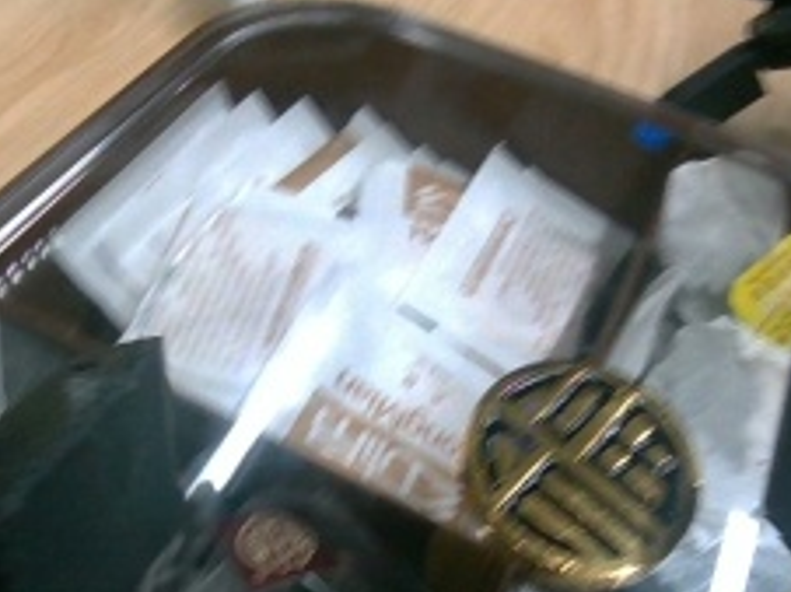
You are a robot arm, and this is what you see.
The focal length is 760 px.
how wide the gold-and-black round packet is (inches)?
About 1.2 inches.
